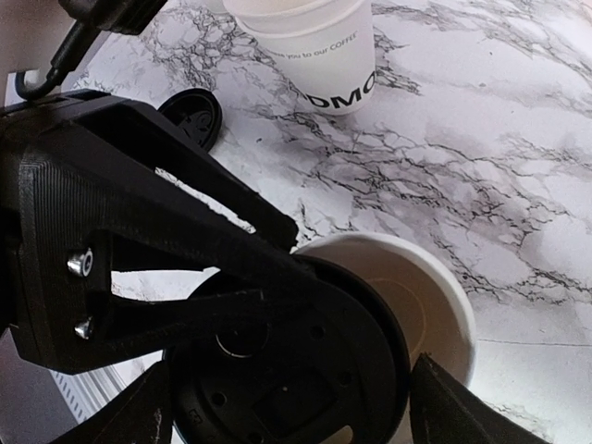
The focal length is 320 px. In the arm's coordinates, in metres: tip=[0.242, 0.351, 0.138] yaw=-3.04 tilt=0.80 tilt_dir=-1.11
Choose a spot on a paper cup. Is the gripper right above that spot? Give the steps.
Paper cup: pixel (424, 295)
Going straight down, the gripper lands at: (291, 381)
Gap right in the image ≈ 0.043 m
Gap up in the image ≈ 0.026 m
Image right, in the arm's axes = (cos(yaw), sin(yaw)) = (cos(-3.04), sin(-3.04)) = (-0.995, -0.101)
Image up, in the arm's axes = (-sin(yaw), cos(yaw)) = (0.101, -0.995)
Move = gap right · image right + gap up · image up = 0.043 · (-0.995, -0.101) + 0.026 · (0.101, -0.995) = (-0.040, -0.030) m
Goal = tip + move = (0.242, 0.351) + (-0.040, -0.030) = (0.202, 0.321) m
Length of the move = √((-0.040)² + (-0.030)²) = 0.050 m
Lined up (within 0.02 m)? 0.050 ≥ 0.02, so no
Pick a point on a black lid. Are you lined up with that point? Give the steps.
Black lid: pixel (194, 110)
Going straight down, the gripper lands at: (291, 381)
Gap right in the image ≈ -0.145 m
Gap up in the image ≈ 0.218 m
Image right, in the arm's axes = (cos(yaw), sin(yaw)) = (cos(-3.04), sin(-3.04)) = (-0.995, -0.101)
Image up, in the arm's axes = (-sin(yaw), cos(yaw)) = (0.101, -0.995)
Move = gap right · image right + gap up · image up = -0.145 · (-0.995, -0.101) + 0.218 · (0.101, -0.995) = (0.166, -0.202) m
Goal = tip + move = (0.242, 0.351) + (0.166, -0.202) = (0.408, 0.149) m
Length of the move = √(0.166² + (-0.202)²) = 0.261 m
Lined up (within 0.02 m)? 0.261 ≥ 0.02, so no
